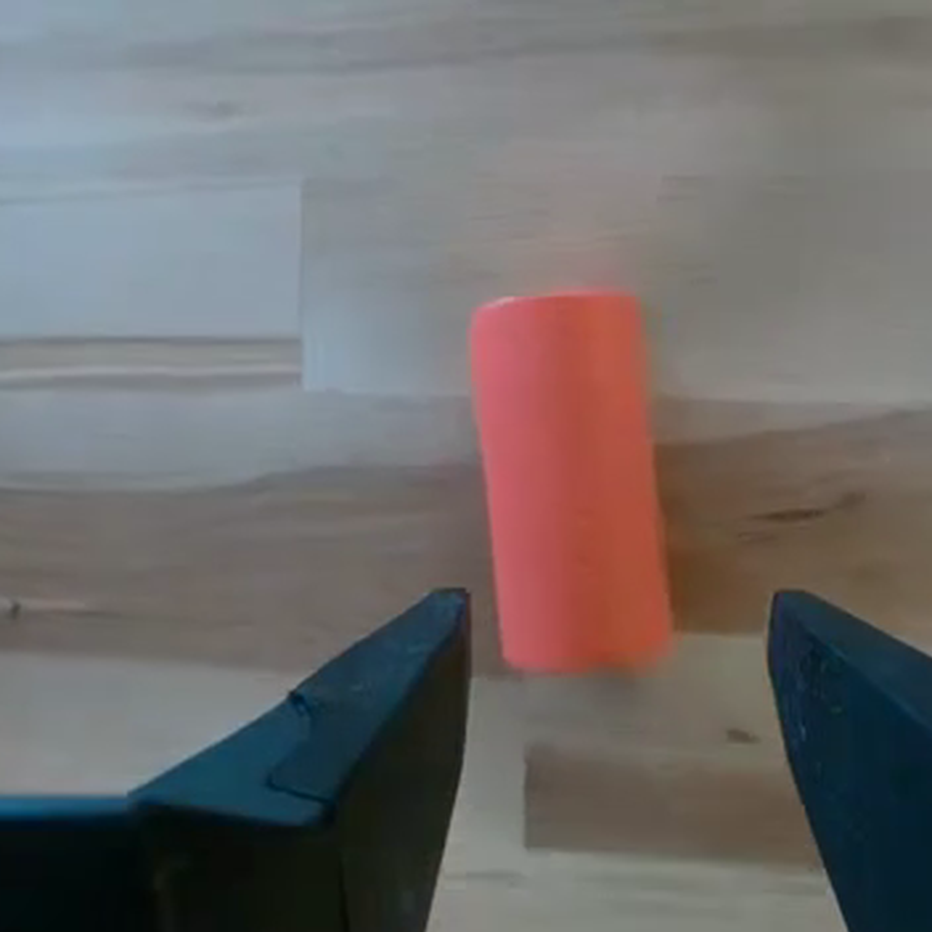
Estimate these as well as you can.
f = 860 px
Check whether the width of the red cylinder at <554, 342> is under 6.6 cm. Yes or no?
Yes

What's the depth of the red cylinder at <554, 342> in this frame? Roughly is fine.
About 0.14 m

